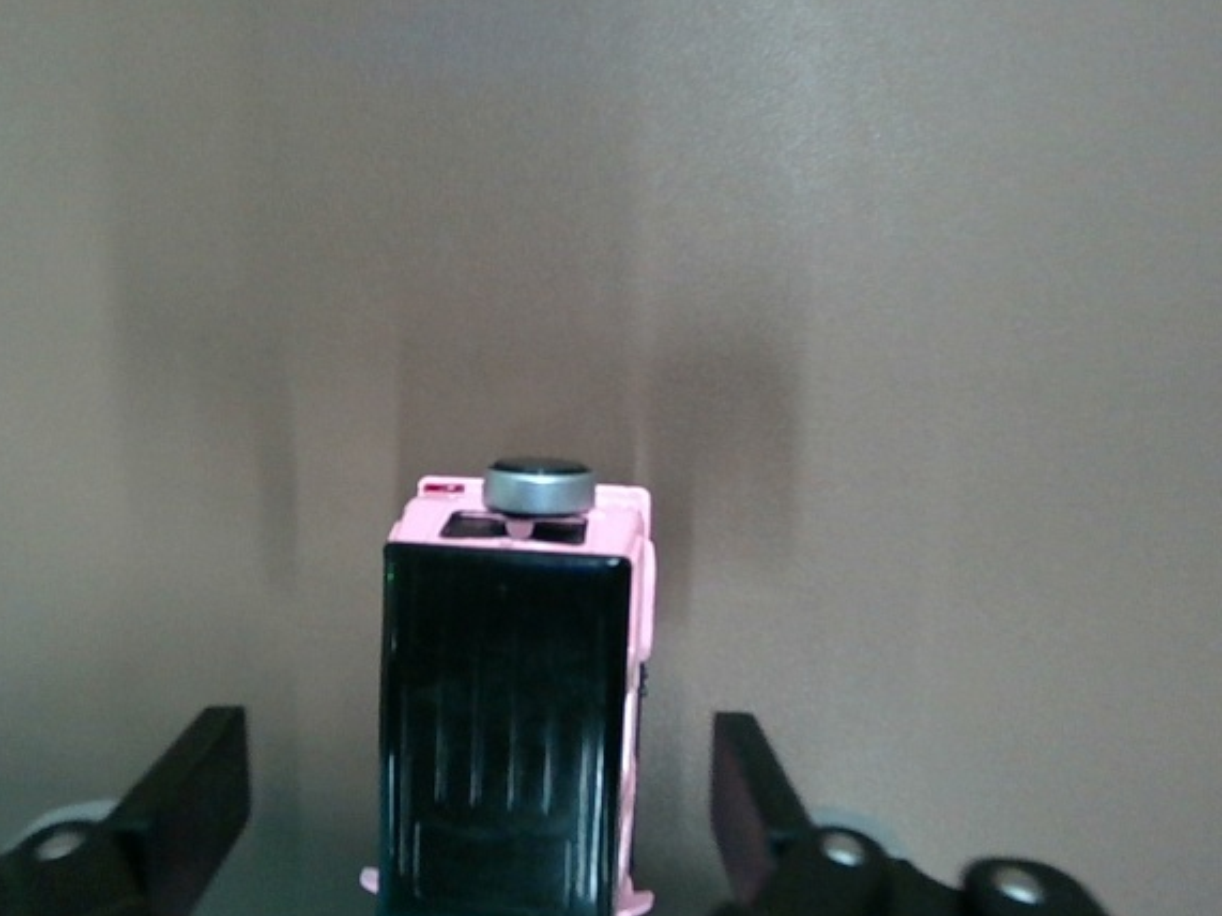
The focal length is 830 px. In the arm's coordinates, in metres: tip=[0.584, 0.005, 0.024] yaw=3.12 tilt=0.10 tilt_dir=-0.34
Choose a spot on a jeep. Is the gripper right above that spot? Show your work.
Jeep: at (482, 771)
Spot straight below the gripper: (487, 732)
Offset right in the image ≈ 0.004 m
Offset up in the image ≈ 0.007 m, after correcting for the viewing angle (in raw pixels, the point is below the landing spot)
Image right, in the arm's axes = (cos(yaw), sin(yaw)) = (cos(3.12), sin(3.12)) = (-1.000, 0.022)
Image up, in the arm's axes = (-sin(yaw), cos(yaw)) = (-0.022, -1.000)
Move = offset right × image right + offset up × image up = 0.004 × (-1.000, 0.022) + 0.007 × (-0.022, -1.000) = (-0.004, -0.007) m
New position = tip + move = (0.584, 0.005) + (-0.004, -0.007) = (0.580, -0.002) m
Distance to move = √((-0.004)² + (-0.007)²) = 0.008 m
Lined up (within 0.02 m)? 0.008 < 0.02, so yes
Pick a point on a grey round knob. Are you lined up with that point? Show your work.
Grey round knob: at (540, 482)
Spot straight below the gripper: (487, 732)
Offset right in the image ≈ 0.013 m
Offset up in the image ≈ 0.052 m
Image right, in the arm's axes = (cos(yaw), sin(yaw)) = (cos(3.12), sin(3.12)) = (-1.000, 0.022)
Image up, in the arm's axes = (-sin(yaw), cos(yaw)) = (-0.022, -1.000)
Move = offset right × image right + offset up × image up = 0.013 × (-1.000, 0.022) + 0.052 × (-0.022, -1.000) = (-0.014, -0.052) m
New position = tip + move = (0.584, 0.005) + (-0.014, -0.052) = (0.570, -0.047) m
Distance to move = √((-0.014)² + (-0.052)²) = 0.054 m
Lined up (within 0.02 m)? 0.054 ≥ 0.02, so no
